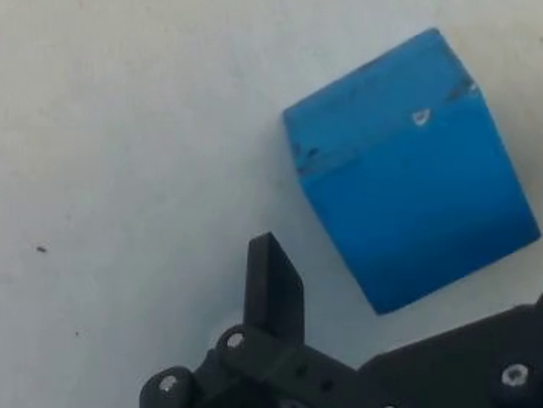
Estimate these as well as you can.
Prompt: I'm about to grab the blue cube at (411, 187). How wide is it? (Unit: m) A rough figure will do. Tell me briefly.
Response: The real-world width of the blue cube at (411, 187) is close to 0.05 meters.

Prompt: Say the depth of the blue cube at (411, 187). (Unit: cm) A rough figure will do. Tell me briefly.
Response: In camera coordinates, the blue cube at (411, 187) has a depth of 23 centimeters.

